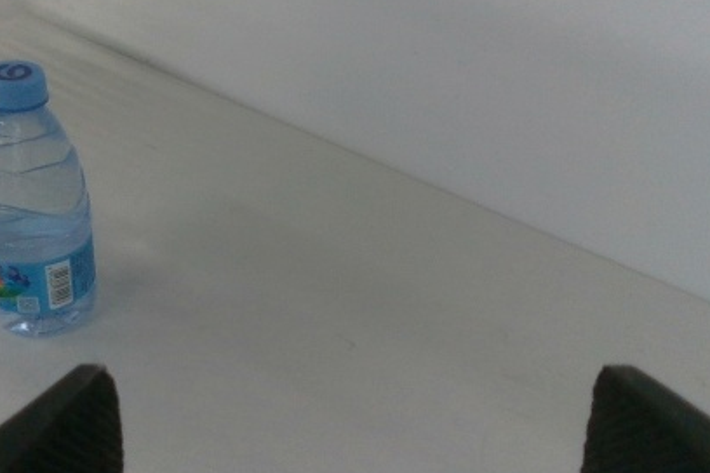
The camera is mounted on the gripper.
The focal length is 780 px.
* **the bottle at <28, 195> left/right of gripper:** Left.
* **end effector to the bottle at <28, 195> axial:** 29 cm.
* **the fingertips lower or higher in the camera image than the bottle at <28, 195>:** Lower.
